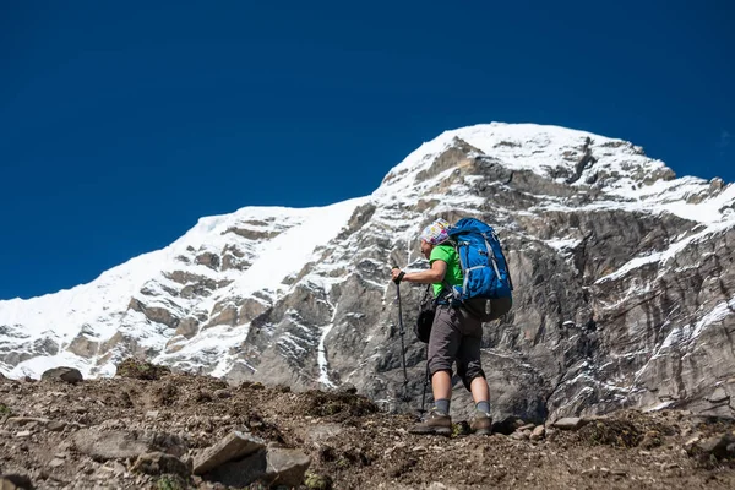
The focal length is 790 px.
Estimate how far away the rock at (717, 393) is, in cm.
1113.3
